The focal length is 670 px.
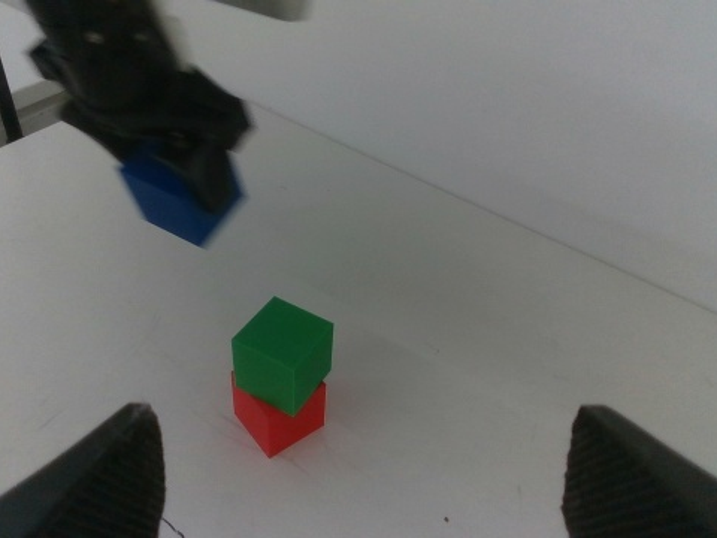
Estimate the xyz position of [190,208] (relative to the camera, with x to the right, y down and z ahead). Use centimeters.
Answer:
(-9.4, -3.4, 37.5)

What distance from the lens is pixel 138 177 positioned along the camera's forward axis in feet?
1.22

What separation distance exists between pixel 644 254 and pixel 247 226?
386mm

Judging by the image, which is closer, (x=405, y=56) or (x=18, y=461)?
(x=18, y=461)

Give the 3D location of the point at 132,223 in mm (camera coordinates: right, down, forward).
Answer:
(-228, -46, 673)

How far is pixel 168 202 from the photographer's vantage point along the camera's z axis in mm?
381

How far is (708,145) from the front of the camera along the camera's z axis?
571 mm

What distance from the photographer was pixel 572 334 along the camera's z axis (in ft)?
1.99

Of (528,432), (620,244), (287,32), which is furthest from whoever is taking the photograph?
(287,32)

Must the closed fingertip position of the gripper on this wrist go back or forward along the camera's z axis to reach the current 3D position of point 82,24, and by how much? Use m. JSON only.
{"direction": "forward", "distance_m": 0.183}

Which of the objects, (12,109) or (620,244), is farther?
(12,109)

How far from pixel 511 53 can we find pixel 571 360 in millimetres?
281

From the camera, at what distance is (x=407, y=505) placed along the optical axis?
1.558 feet

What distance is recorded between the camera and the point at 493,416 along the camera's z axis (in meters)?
0.54

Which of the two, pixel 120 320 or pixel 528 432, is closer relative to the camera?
pixel 528 432

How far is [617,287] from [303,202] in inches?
12.63

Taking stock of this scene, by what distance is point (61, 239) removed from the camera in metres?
0.65

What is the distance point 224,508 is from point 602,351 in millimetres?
343

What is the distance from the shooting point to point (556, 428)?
53.4 centimetres

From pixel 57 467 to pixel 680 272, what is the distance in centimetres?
65.4

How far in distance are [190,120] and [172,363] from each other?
0.877ft

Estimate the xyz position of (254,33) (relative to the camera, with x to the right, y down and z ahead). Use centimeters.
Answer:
(-12.6, -28.6, 82.0)

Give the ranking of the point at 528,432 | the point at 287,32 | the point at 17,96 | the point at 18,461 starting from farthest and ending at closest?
the point at 17,96 > the point at 287,32 > the point at 528,432 > the point at 18,461

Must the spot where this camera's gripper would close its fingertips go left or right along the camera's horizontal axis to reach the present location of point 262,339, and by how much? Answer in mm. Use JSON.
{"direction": "left", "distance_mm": 66}

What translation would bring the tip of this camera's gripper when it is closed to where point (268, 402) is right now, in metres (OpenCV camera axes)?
(-0.065, 0.061, 0.349)

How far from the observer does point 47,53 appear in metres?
0.36

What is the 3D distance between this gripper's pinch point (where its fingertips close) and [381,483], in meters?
0.39
